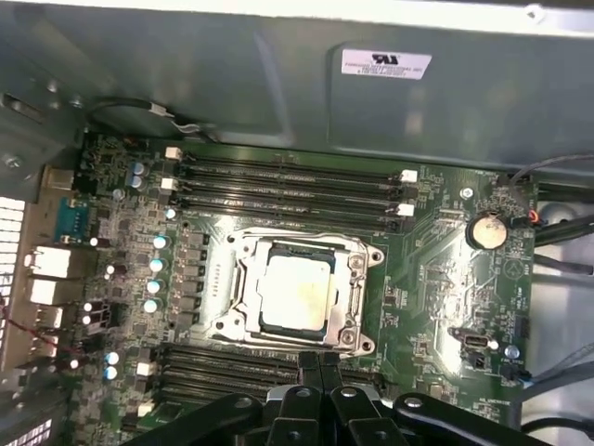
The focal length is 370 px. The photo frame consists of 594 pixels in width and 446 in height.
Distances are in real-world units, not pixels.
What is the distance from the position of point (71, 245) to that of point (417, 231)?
22.2cm

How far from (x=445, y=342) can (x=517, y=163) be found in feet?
0.384

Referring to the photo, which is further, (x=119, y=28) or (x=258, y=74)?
(x=258, y=74)

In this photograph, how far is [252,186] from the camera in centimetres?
24.2

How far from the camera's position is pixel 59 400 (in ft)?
0.769

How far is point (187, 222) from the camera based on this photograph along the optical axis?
24.5cm

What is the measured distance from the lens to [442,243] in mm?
232

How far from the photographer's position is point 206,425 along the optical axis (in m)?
0.098

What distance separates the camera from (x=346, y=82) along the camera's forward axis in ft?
0.485

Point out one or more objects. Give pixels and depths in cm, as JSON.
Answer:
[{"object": "small square pale silver-grey cpu", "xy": [297, 293], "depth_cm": 22.8}]

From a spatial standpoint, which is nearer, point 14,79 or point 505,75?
point 505,75

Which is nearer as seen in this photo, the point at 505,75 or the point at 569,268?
the point at 505,75

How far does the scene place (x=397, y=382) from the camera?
22.7 centimetres

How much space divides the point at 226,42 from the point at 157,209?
14.7cm

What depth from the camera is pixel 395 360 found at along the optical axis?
228mm

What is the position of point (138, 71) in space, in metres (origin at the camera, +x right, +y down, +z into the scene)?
(-0.070, -0.070, 0.164)

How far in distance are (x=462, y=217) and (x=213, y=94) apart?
16.6 cm

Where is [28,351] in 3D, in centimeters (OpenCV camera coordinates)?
(-16.6, 7.8, 22.7)
